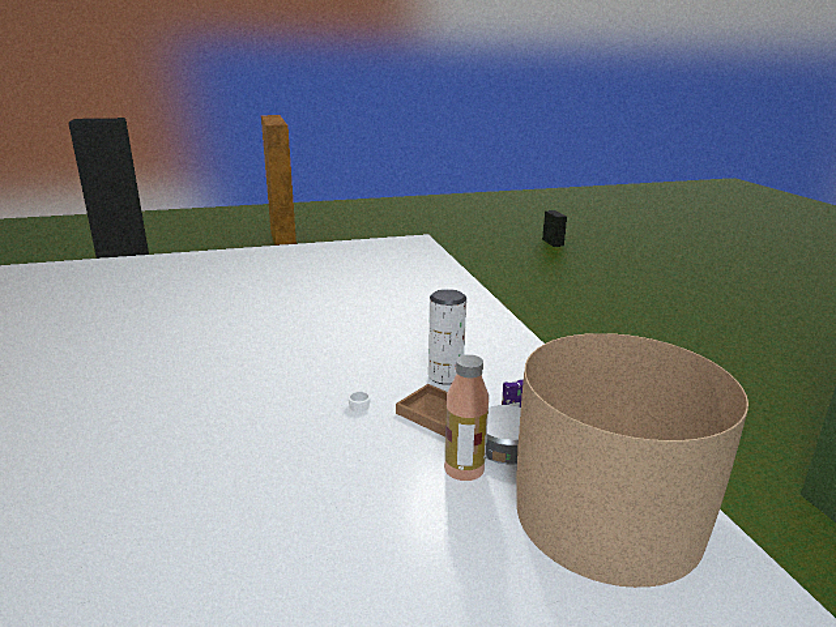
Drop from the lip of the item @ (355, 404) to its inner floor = 12 millimetres
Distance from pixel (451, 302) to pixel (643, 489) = 400 millimetres
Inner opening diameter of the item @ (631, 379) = 202 millimetres
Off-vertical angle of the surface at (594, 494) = 1°
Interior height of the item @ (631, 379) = 159 millimetres
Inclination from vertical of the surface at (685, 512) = 1°
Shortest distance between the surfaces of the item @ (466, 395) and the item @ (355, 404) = 150 millimetres
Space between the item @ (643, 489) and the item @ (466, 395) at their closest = 43 millimetres
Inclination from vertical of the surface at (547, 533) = 3°
